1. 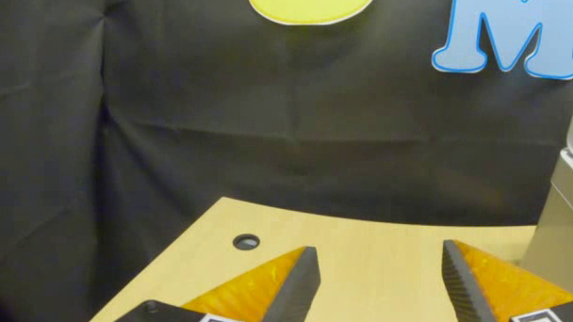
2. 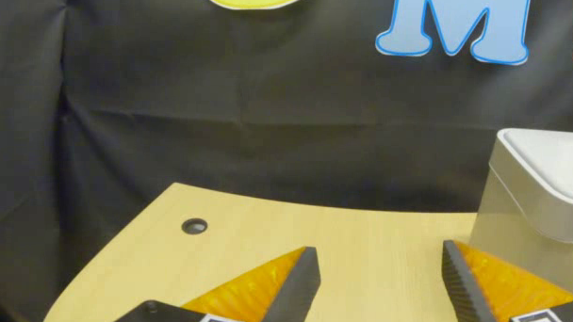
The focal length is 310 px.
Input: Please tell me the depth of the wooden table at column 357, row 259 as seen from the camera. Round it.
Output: About 20 inches.
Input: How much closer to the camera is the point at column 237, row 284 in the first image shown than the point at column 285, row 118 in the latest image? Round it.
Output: 22 inches.
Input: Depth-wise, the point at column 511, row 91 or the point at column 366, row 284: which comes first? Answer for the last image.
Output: The point at column 366, row 284.
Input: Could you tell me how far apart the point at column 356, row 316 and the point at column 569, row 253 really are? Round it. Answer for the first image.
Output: About 13 inches.
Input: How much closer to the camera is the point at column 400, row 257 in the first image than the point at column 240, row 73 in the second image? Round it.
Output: 4 inches.
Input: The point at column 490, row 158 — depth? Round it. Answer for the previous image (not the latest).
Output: About 23 inches.
